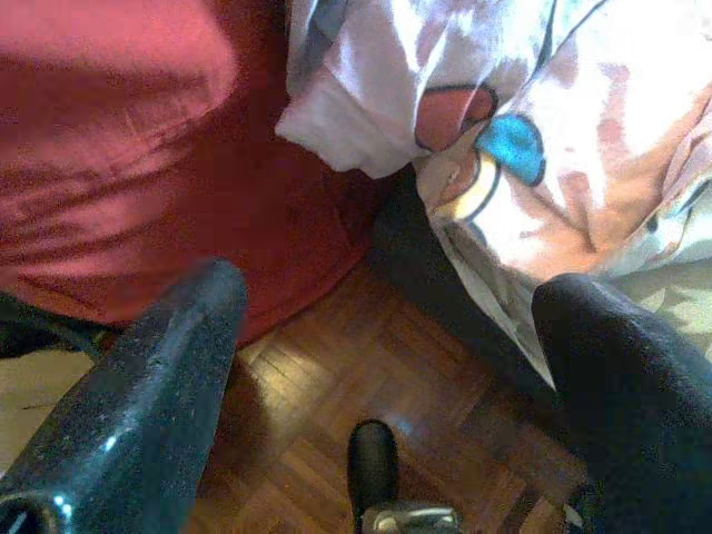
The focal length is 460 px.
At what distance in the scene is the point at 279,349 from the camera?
2.187ft

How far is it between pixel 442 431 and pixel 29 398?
0.510 meters

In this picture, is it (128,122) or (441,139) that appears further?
(441,139)

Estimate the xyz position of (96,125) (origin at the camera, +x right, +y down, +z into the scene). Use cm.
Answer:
(-12.6, -6.9, 21.6)

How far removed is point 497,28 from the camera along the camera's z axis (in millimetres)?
254

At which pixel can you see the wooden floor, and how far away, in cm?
[367,379], 66.4 cm

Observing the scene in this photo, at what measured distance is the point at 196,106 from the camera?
26.2cm

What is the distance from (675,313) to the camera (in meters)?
0.302

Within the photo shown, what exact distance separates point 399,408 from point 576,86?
505 millimetres

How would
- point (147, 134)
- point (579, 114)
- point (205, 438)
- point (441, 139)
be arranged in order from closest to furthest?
point (205, 438) < point (147, 134) < point (579, 114) < point (441, 139)

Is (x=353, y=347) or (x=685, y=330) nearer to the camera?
(x=685, y=330)

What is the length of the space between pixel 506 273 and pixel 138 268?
10.87 inches

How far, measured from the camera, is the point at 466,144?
1.010 ft

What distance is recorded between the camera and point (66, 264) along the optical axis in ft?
0.989

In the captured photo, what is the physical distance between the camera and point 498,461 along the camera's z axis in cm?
64.5

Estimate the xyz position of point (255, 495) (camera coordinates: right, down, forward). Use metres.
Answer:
(-0.139, 0.316, 0.615)

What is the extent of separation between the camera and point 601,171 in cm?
27.6

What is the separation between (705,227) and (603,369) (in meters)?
0.233
